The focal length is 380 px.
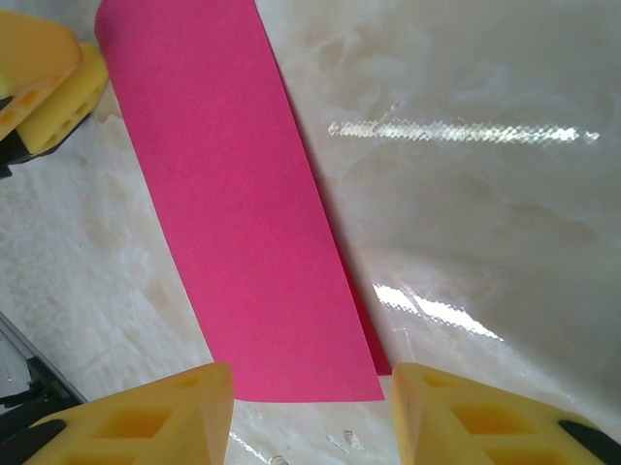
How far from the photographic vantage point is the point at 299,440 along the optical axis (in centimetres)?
16.7

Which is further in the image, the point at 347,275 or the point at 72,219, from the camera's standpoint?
the point at 72,219

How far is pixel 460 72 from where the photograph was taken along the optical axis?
9.2 cm

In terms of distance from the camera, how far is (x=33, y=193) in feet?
1.052

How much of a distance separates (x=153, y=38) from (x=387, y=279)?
0.141m

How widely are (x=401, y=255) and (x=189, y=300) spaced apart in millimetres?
127

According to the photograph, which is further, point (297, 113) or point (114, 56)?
point (114, 56)

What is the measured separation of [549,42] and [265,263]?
113 millimetres

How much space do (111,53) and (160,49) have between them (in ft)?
0.144

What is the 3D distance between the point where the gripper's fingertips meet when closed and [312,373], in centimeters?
6.1

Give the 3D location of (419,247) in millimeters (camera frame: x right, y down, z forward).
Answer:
(31, 3, 109)

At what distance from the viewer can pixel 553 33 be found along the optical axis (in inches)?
3.10

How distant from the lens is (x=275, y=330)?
0.524 feet

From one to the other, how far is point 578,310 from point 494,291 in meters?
0.019

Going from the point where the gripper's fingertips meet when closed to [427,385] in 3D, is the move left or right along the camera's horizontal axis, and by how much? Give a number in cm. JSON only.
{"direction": "right", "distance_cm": 2.3}

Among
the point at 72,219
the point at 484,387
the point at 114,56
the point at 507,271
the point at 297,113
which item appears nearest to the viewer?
the point at 484,387

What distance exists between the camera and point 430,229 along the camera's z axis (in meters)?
0.106

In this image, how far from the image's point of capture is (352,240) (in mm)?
123

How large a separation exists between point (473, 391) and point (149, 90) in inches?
6.87

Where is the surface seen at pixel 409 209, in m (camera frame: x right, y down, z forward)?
(0.028, -0.008, 0.108)

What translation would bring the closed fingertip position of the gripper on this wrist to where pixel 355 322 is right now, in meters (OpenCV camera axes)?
(0.015, -0.006, 0.038)

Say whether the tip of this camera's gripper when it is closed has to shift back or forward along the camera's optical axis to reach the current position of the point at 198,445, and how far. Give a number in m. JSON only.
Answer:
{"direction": "back", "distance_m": 0.025}

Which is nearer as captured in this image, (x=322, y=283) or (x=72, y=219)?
(x=322, y=283)

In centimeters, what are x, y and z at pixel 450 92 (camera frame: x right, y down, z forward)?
(3.5, -3.6, 9.4)

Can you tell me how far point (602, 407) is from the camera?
0.293 ft

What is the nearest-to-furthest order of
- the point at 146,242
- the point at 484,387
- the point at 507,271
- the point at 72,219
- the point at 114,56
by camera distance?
the point at 484,387, the point at 507,271, the point at 114,56, the point at 146,242, the point at 72,219

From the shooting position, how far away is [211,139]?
155mm
